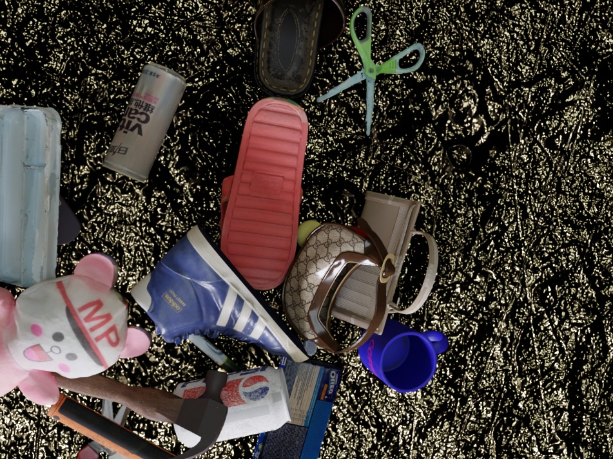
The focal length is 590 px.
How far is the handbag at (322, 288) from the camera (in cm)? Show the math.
Edges: (336, 223), (336, 353)
Real size ≈ 15.8 cm
Size in pixels = 353 − 223 = 130 px
Depth = focal length × real size ÷ size in pixels = 590 × 15.8 ÷ 130 = 71.7 cm
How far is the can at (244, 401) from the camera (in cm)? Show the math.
Edges: (174, 427), (288, 405)
Real size ≈ 14.5 cm
Size in pixels = √((288 − 174)² + (427 − 405)²) = 116 px
Depth = focal length × real size ÷ size in pixels = 590 × 14.5 ÷ 116 = 73.8 cm
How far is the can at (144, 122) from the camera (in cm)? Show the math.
Edges: (167, 68), (123, 175)
Real size ≈ 13.9 cm
Size in pixels = √((167 − 123)² + (175 − 68)²) = 116 px
Depth = focal length × real size ÷ size in pixels = 590 × 13.9 ÷ 116 = 70.7 cm
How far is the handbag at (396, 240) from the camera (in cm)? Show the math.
Edges: (403, 198), (365, 328)
Real size ≈ 16.6 cm
Size in pixels = √((403 − 365)² + (328 − 198)²) = 135 px
Depth = focal length × real size ÷ size in pixels = 590 × 16.6 ÷ 135 = 72.5 cm
